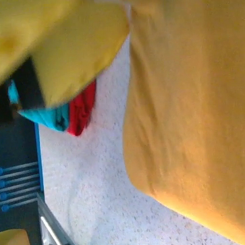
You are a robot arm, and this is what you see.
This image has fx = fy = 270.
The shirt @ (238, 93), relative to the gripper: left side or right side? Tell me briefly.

The shirt @ (238, 93)? right.

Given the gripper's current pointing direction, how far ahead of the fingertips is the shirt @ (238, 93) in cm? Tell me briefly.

Something like 9.6 cm.

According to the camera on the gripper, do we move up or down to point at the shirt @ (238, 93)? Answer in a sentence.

The answer is up.

